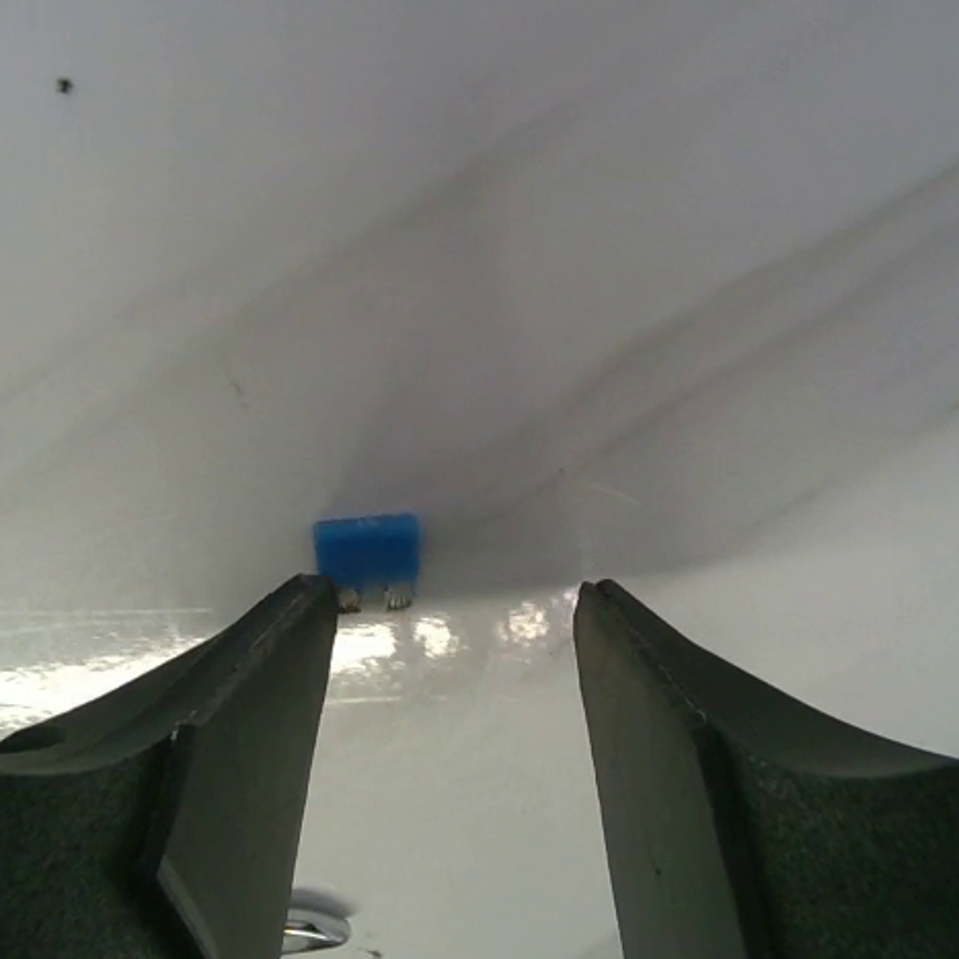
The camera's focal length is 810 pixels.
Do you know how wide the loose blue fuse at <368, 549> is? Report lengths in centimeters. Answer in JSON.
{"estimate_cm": 1.9}
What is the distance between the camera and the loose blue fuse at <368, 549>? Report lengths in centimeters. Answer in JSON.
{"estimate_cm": 14.9}
